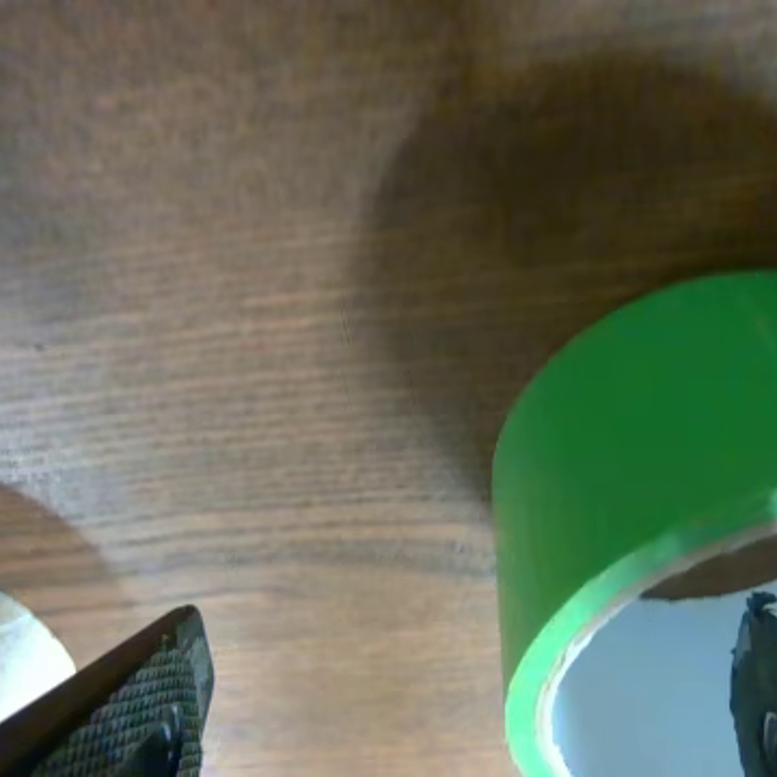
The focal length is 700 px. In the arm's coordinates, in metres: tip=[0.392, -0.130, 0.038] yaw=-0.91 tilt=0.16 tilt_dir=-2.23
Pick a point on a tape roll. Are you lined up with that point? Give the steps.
Tape roll: at (750, 413)
Spot straight below the gripper: (463, 433)
Error right in the picture ≈ 0.035 m
Error up in the picture ≈ 0.031 m
Picture right, in the arm's axes = (cos(yaw), sin(yaw)) = (cos(-0.91), sin(-0.91)) = (0.614, -0.790)
Picture up, in the arm's axes = (-sin(yaw), cos(yaw)) = (0.790, 0.614)
Move = error right × picture right + error up × picture up = 0.035 × (0.614, -0.790) + 0.031 × (0.790, 0.614) = (0.046, -0.009) m
New position = tip + move = (0.392, -0.130) + (0.046, -0.009) = (0.438, -0.139) m
Distance to move = √(0.046² + (-0.009)²) = 0.047 m
Lined up (within 0.02 m)? 0.047 ≥ 0.02, so no
